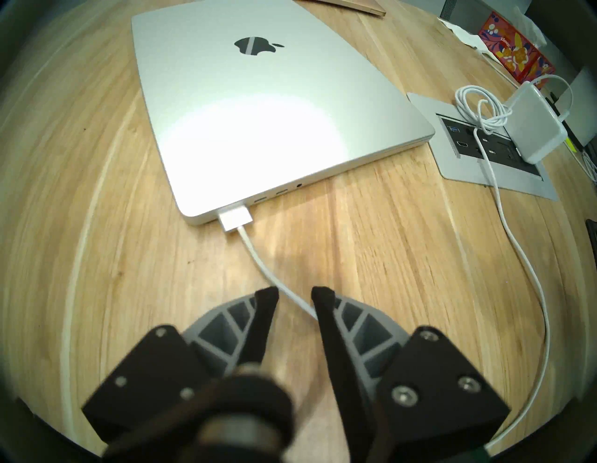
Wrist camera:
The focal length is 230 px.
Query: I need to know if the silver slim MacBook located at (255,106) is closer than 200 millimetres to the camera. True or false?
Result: true
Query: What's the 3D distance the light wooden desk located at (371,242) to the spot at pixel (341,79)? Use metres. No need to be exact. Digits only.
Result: 0.15
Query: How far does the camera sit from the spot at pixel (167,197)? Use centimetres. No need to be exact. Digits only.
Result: 14
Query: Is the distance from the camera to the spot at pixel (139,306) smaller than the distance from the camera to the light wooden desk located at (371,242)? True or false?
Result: true
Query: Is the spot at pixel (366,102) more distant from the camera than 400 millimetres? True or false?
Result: false
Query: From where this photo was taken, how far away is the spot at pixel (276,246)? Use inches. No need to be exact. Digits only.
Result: 6
